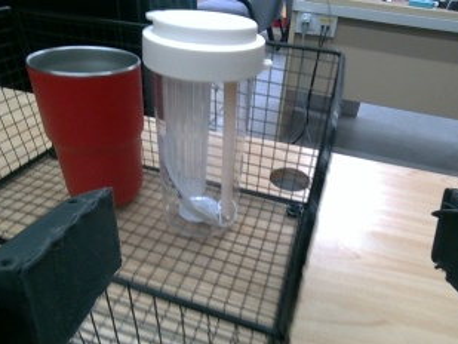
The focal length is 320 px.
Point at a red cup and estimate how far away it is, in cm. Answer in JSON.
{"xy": [86, 77], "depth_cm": 23.4}
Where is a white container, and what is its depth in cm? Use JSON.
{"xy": [202, 45], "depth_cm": 19.9}
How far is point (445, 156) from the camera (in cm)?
183.1
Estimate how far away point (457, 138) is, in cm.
202.6
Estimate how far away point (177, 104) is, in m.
0.219
